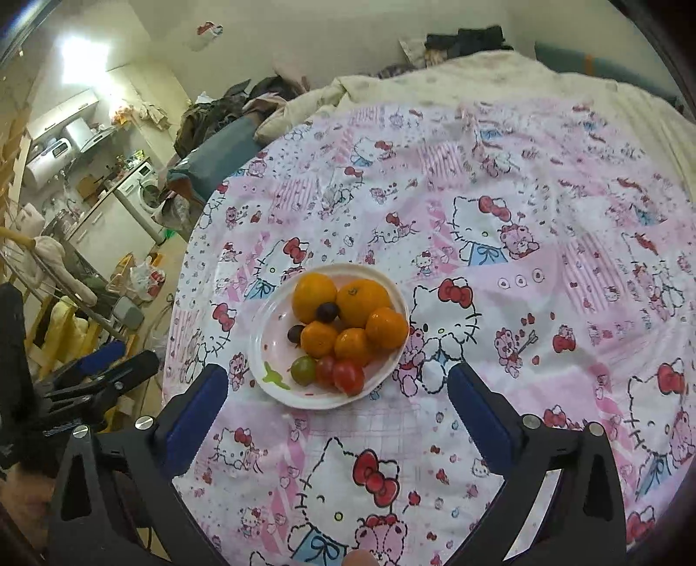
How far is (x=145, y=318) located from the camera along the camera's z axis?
1.540 metres

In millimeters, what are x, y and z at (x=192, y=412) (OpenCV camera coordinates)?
(-51, 43, 77)

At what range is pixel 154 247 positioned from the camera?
2240mm

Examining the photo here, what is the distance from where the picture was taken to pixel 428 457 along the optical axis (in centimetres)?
19.3

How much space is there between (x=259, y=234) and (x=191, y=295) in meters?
0.184

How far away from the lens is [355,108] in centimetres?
69.1

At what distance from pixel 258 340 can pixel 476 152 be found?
462 millimetres

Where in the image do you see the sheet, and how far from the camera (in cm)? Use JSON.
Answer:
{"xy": [522, 218], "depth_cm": 29.5}

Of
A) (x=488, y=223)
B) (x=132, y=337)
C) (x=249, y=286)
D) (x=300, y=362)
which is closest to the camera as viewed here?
(x=300, y=362)

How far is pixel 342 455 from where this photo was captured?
22.6 centimetres

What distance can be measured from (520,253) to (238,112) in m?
0.937

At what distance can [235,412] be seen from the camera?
29.1cm

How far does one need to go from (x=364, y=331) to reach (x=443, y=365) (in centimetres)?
9.0

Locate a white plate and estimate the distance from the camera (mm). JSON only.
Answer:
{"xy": [272, 348], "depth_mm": 331}

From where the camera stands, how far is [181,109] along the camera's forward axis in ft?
7.685

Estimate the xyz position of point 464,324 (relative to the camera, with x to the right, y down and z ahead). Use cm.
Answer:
(13.2, 3.6, 25.6)

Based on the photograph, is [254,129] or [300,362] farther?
[254,129]

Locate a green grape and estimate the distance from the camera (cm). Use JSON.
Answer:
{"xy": [303, 370], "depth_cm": 28.5}

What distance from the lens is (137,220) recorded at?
2.029 meters

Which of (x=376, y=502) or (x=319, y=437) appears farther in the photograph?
(x=319, y=437)
